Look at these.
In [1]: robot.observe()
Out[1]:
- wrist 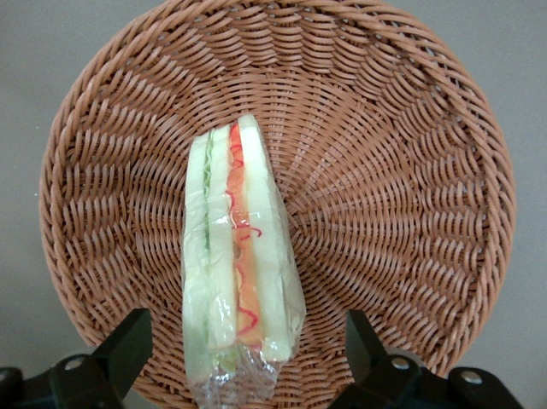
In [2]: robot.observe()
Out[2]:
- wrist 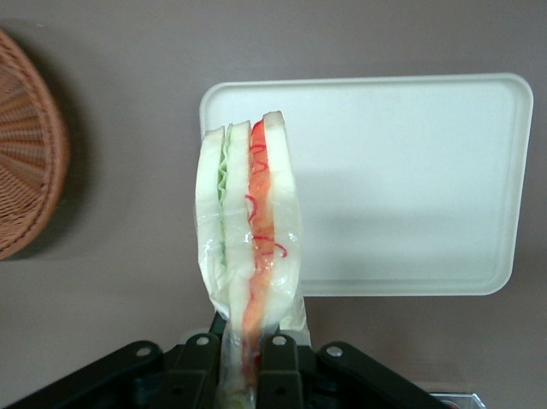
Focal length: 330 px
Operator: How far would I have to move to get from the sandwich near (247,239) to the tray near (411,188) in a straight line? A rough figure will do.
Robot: 328 mm
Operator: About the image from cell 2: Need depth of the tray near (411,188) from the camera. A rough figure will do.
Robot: 405 mm
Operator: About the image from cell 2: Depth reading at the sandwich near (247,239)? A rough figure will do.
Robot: 130 mm
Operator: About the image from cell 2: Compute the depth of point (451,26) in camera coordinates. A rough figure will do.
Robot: 368 mm
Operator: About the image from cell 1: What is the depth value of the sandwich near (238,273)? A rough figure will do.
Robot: 153 mm
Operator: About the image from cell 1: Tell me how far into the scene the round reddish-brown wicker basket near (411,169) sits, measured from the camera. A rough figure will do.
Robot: 236 mm
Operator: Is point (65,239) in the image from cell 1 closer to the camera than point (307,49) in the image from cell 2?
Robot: Yes
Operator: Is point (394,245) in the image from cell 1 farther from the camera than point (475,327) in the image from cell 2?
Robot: No
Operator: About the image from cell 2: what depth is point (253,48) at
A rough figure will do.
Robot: 383 mm
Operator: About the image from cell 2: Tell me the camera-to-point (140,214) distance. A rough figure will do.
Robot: 429 mm
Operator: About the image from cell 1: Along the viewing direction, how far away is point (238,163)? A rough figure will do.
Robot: 189 mm
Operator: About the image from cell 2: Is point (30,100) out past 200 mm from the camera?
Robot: Yes
